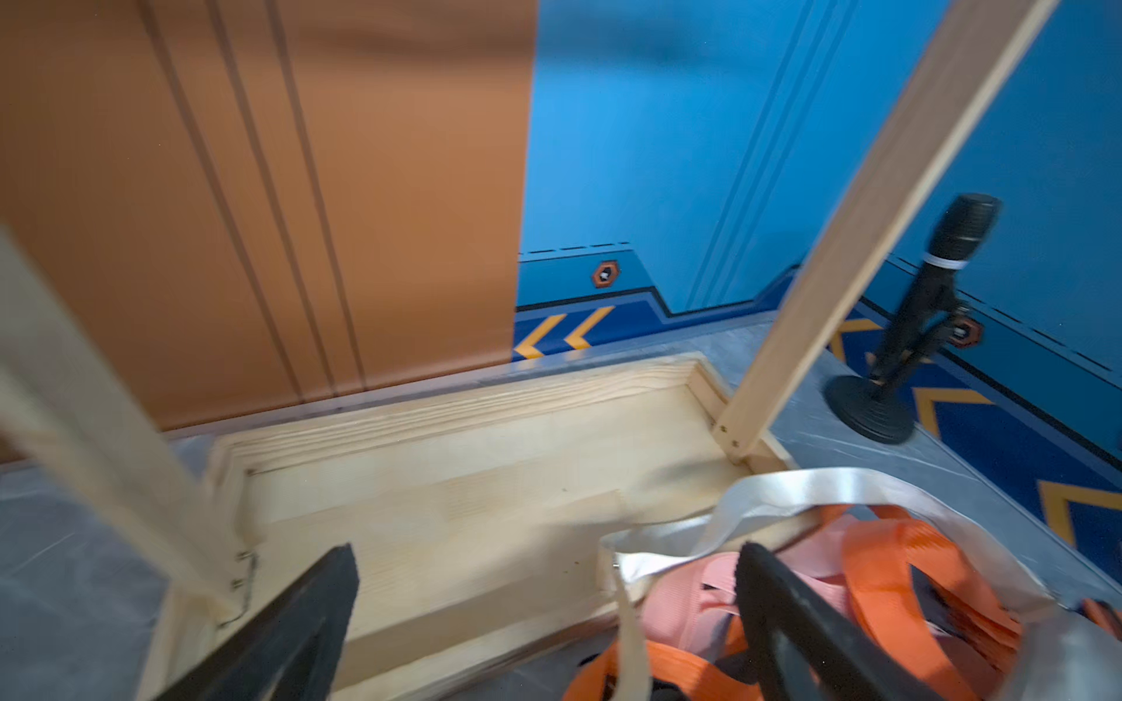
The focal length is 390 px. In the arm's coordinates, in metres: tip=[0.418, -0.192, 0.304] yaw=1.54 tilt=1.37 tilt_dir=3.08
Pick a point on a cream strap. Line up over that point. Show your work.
Cream strap: at (790, 492)
Going straight down, the gripper lands: below the image
Error right in the image ≈ 0.263 m
Error up in the image ≈ 0.169 m
Image right, in the arm's axes = (cos(yaw), sin(yaw)) = (cos(1.54), sin(1.54)) = (0.031, 1.000)
Image up, in the arm's axes = (-sin(yaw), cos(yaw)) = (-1.000, 0.031)
Move = error right × image right + error up × image up = 0.263 × (0.031, 1.000) + 0.169 × (-1.000, 0.031) = (-0.161, 0.268) m
Target = tip + move = (0.418, -0.192) + (-0.161, 0.268) = (0.257, 0.076) m
Length of the move = √((-0.161)² + 0.268²) = 0.313 m
Lined up to begin with (within 0.02 m)? 0.313 ≥ 0.02, so no
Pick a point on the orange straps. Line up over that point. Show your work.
Orange straps: at (898, 565)
Going straight down, the gripper lands: below the image
Error right in the image ≈ 0.289 m
Error up in the image ≈ 0.091 m
Image right, in the arm's axes = (cos(yaw), sin(yaw)) = (cos(1.54), sin(1.54)) = (0.031, 1.000)
Image up, in the arm's axes = (-sin(yaw), cos(yaw)) = (-1.000, 0.031)
Move = error right × image right + error up × image up = 0.289 × (0.031, 1.000) + 0.091 × (-1.000, 0.031) = (-0.082, 0.292) m
Target = tip + move = (0.418, -0.192) + (-0.082, 0.292) = (0.336, 0.100) m
Length of the move = √((-0.082)² + 0.292²) = 0.303 m
Lined up to begin with (within 0.02 m)? 0.303 ≥ 0.02, so no
